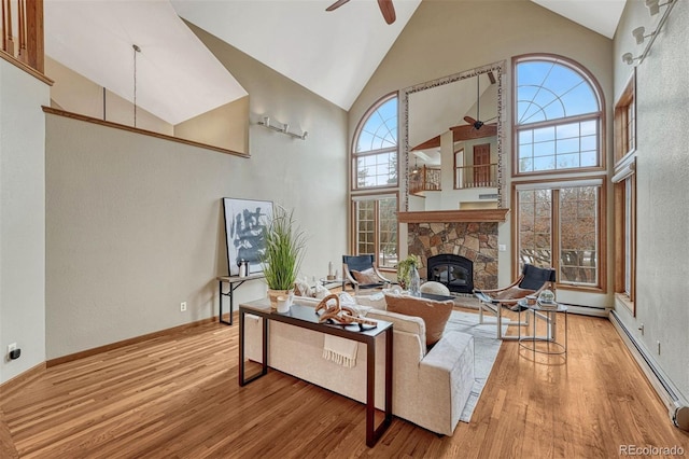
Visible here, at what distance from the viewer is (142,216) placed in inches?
154

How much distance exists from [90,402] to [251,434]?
59.1 inches

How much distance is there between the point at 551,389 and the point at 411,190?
4777mm

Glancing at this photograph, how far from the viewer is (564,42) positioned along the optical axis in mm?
5301

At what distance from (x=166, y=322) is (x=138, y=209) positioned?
1.53m

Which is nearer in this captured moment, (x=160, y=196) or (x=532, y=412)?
(x=532, y=412)

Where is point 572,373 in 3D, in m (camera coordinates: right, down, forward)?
(2.24, 1.42, 3.06)

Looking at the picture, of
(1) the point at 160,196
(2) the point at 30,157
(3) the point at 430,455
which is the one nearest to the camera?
(3) the point at 430,455

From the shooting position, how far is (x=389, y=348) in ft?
7.40

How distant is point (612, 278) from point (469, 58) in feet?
15.3

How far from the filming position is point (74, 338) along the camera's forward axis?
3338 millimetres

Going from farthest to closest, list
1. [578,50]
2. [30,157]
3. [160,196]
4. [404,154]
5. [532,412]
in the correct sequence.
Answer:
[404,154]
[578,50]
[160,196]
[30,157]
[532,412]

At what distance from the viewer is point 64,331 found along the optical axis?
10.7 ft

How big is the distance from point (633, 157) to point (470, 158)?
8.69 feet

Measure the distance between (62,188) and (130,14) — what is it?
2574mm

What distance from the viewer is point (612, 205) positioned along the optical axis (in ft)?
16.1

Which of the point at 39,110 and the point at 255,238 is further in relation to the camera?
the point at 255,238

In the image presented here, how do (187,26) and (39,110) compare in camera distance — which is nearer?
(39,110)

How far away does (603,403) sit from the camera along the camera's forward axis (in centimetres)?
253

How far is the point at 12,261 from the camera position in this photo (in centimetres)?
276

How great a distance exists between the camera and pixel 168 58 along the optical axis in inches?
192

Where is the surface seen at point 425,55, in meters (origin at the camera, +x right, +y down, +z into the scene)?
(1.74, -3.71, 6.64)

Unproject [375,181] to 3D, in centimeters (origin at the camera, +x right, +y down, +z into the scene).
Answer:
(74, -116, 753)
